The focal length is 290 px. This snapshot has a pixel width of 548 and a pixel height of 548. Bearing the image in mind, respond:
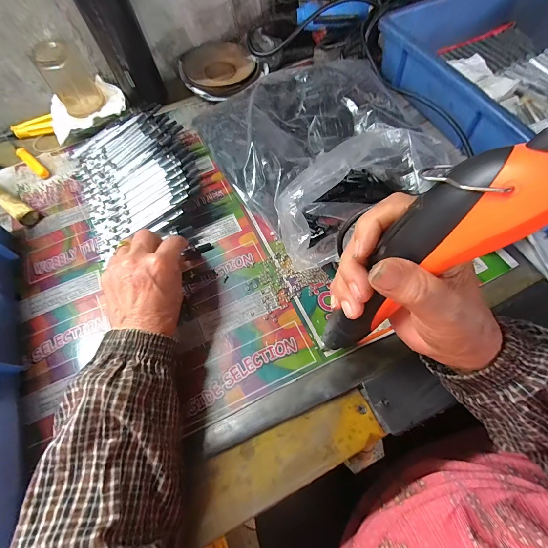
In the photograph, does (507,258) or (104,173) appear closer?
(507,258)

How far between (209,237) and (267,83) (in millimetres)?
230

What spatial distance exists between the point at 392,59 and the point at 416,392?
472mm

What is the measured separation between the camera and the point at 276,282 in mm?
338

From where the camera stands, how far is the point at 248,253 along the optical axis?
0.36 meters

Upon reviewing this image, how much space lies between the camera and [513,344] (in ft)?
0.62

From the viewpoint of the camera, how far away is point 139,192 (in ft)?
1.21

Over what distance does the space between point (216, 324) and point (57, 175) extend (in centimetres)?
34.5

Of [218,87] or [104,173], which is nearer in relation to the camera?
[104,173]

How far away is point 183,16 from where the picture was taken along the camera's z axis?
18.35 inches

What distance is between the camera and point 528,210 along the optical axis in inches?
4.46

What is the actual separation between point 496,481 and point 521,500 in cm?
4.9

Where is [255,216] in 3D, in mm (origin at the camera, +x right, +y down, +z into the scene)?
(-24, -74, 379)

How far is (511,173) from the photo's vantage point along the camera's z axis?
113mm

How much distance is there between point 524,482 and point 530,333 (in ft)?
0.59

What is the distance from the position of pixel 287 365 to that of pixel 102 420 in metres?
0.16

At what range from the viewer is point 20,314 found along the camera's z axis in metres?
0.34

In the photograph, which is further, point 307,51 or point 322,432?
point 307,51

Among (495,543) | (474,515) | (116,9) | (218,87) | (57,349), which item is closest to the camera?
(495,543)

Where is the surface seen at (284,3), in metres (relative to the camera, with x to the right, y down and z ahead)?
(0.016, -0.441, 0.480)

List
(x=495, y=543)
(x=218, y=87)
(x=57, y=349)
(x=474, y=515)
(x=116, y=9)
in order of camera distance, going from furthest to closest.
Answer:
(x=218, y=87), (x=116, y=9), (x=57, y=349), (x=474, y=515), (x=495, y=543)

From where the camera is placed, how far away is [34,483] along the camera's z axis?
191 mm

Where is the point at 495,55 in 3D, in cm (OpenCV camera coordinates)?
(37.0, -36.6, 49.3)
